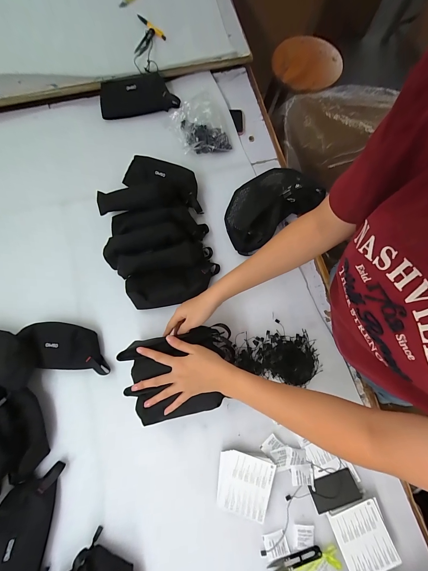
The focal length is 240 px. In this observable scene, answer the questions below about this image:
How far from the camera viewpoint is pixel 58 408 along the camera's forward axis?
0.516 m

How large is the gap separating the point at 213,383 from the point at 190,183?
1.485 ft

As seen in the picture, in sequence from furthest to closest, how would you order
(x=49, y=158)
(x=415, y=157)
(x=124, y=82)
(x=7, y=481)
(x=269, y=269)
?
(x=49, y=158) > (x=124, y=82) > (x=7, y=481) > (x=269, y=269) > (x=415, y=157)

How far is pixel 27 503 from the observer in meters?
0.454

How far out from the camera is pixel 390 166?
0.757 ft

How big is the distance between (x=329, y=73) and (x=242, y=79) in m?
0.553

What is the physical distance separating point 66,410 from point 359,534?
61.6cm

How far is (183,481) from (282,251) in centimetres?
49.6

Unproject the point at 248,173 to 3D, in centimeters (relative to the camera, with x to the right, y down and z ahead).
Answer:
(9.2, -29.4, 63.9)

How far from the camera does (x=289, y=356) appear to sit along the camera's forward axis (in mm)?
529

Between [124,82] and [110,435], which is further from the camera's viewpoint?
[124,82]

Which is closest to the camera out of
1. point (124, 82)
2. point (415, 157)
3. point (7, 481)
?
point (415, 157)

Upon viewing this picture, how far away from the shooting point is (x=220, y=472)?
0.469m

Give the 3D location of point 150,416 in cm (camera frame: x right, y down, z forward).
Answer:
(-11.8, 24.4, 44.9)

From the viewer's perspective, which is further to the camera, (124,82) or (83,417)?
(124,82)

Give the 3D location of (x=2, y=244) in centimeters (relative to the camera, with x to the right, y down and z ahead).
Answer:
(-57.7, -11.0, 66.9)

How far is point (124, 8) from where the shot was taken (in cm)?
65.3

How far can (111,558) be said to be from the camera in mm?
446

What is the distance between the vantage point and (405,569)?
0.423 meters

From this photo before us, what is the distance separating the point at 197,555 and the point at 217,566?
4.1 centimetres

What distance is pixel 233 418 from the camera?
0.509 meters

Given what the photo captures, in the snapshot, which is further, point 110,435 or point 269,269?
point 110,435

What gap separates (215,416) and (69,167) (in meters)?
0.833
